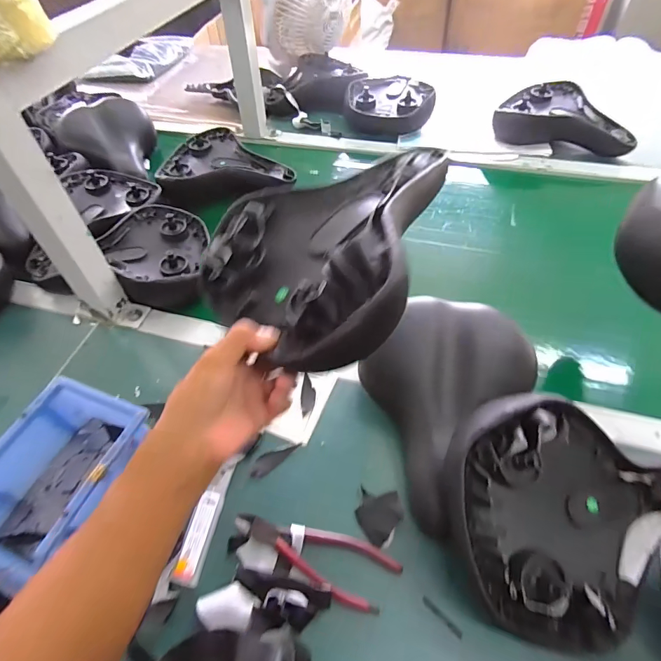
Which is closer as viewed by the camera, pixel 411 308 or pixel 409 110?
pixel 411 308

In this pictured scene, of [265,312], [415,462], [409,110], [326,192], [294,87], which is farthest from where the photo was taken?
[294,87]

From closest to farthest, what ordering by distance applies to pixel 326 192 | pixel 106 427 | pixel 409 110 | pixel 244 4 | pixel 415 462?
pixel 326 192 → pixel 415 462 → pixel 106 427 → pixel 244 4 → pixel 409 110

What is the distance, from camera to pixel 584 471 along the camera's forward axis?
1.138ft

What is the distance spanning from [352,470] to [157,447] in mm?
234

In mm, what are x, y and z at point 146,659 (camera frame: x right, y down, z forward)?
(-157, 281, 328)

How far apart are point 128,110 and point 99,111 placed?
5.9cm

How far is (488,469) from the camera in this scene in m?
0.33

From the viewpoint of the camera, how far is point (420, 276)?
27.07 inches

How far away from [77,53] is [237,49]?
393 millimetres

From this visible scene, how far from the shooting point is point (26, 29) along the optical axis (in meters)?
0.36

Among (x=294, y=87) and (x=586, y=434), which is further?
(x=294, y=87)

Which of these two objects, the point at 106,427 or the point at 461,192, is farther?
the point at 461,192

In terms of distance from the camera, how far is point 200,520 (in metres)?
0.39

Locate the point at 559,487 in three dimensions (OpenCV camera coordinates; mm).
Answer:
(191, 132, 343)

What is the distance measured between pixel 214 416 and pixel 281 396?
0.175 feet

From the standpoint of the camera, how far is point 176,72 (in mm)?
1256

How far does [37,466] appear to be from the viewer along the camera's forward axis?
41.2 centimetres

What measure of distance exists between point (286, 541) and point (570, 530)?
244mm

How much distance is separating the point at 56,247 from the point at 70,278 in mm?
55

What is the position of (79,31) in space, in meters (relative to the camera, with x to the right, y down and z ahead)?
(-0.298, -0.353, 0.482)

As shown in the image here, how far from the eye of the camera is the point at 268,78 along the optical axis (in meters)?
1.06

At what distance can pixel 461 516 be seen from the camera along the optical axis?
1.070ft
